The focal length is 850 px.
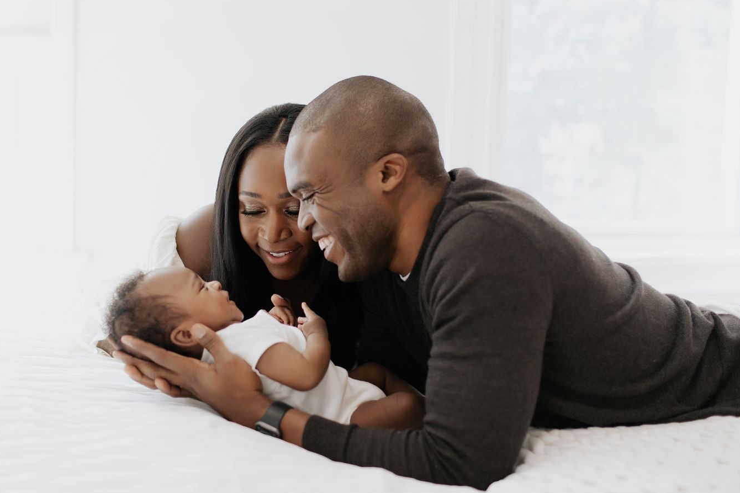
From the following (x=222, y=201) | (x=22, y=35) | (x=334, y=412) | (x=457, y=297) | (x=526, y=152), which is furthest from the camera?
(x=526, y=152)

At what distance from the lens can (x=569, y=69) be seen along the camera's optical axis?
11.1ft

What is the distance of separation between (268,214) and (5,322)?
3.32 ft

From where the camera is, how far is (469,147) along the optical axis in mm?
3147

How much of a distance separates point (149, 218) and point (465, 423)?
6.62 ft

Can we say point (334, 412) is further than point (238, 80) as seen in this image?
No

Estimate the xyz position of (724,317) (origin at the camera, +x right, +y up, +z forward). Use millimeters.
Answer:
(620, -123, 1540)

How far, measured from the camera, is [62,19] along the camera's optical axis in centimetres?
278

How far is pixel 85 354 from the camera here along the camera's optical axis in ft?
5.48

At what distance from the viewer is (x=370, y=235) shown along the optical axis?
4.50 ft

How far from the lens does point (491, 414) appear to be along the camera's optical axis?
1.15 metres

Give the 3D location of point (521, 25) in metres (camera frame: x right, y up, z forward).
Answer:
(0.58, 0.86, 3.31)

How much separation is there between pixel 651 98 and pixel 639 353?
7.86ft

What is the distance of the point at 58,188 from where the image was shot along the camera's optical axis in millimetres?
2869

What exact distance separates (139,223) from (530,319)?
205cm

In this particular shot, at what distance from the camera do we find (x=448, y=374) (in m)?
1.18

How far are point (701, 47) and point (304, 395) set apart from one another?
271cm

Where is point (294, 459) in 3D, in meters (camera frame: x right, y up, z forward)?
(-0.10, -0.29, 1.16)

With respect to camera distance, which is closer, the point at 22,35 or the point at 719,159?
the point at 22,35

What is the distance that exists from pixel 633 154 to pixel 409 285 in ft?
7.73

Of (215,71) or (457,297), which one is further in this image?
(215,71)

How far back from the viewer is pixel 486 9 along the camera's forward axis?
3124 millimetres

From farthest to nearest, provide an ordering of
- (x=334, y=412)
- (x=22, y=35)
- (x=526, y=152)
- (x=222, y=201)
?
(x=526, y=152), (x=22, y=35), (x=222, y=201), (x=334, y=412)
